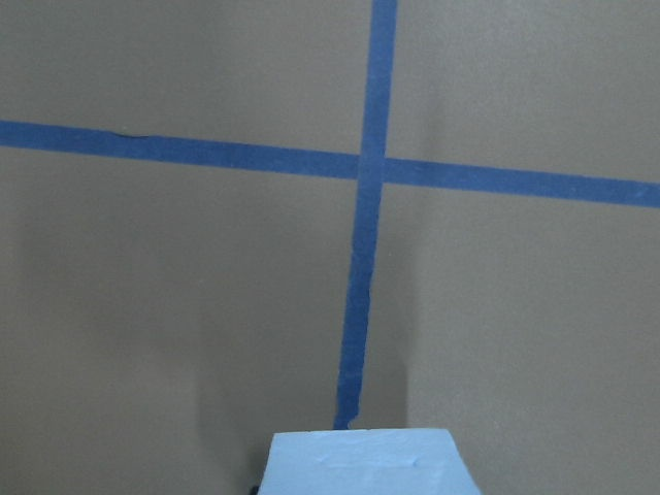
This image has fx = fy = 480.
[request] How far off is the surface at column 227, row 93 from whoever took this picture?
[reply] About 186 mm
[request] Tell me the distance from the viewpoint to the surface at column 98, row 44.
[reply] About 184 mm
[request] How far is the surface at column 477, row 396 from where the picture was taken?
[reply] About 194 mm
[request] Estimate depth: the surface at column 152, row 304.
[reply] About 190 mm
